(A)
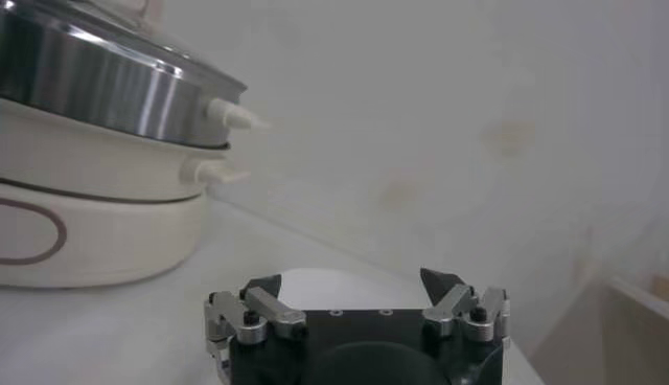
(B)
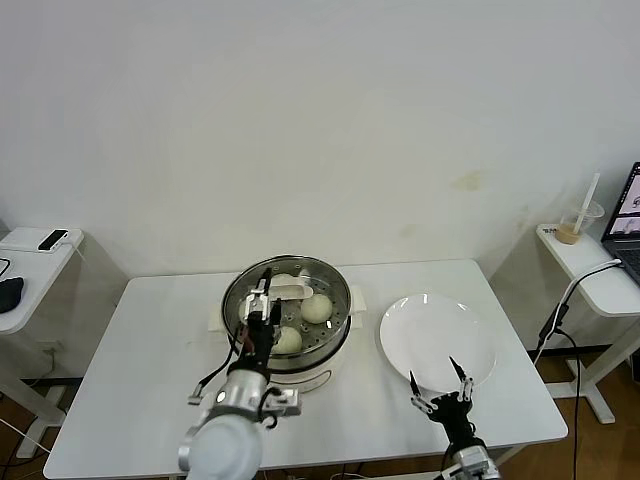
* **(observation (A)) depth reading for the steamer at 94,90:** 24.5 centimeters
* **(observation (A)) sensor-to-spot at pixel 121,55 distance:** 24.8 centimeters
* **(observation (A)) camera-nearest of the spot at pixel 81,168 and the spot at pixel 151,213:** the spot at pixel 81,168
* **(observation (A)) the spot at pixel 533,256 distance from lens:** 65.5 centimeters
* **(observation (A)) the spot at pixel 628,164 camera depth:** 61.2 centimeters
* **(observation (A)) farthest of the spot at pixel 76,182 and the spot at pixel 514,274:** the spot at pixel 514,274
